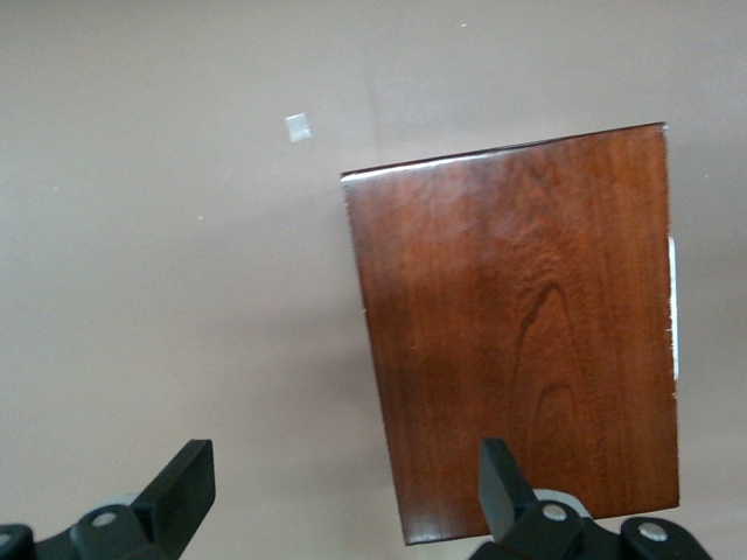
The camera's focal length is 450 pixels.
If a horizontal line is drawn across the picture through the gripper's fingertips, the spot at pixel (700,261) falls above it.
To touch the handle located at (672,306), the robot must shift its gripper 25.7 cm to the right, 2.6 cm up and 21.4 cm forward.
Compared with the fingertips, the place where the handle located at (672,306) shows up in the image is higher.
